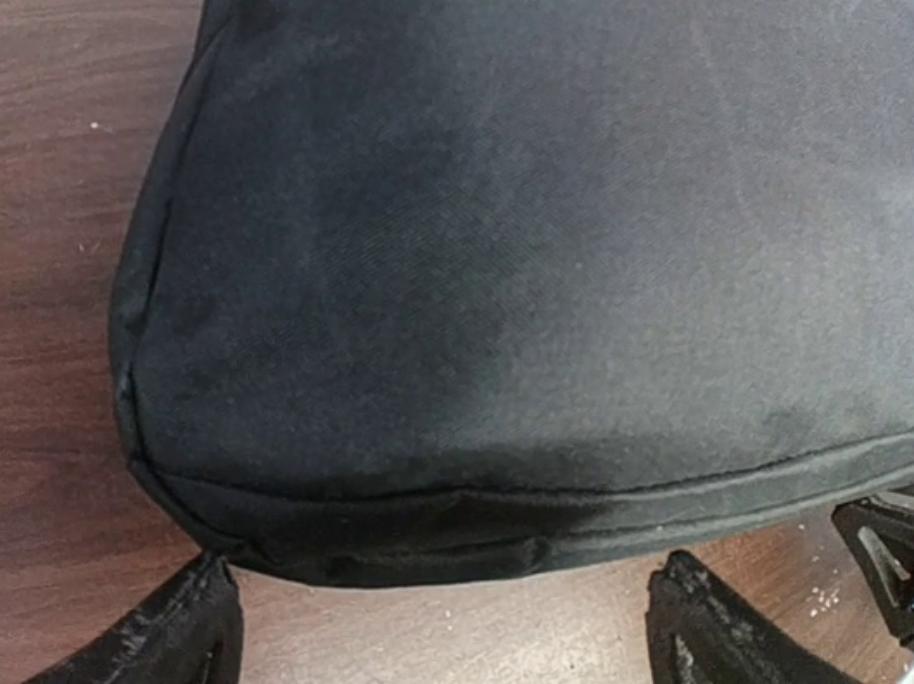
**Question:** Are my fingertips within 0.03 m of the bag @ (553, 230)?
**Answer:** No.

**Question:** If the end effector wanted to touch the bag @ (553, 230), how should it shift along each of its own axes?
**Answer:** Right 0.017 m, up 0.057 m, forward 0.026 m.

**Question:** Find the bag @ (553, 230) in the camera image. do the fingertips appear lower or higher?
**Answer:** Lower.

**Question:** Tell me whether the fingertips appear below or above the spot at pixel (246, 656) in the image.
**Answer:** Above.

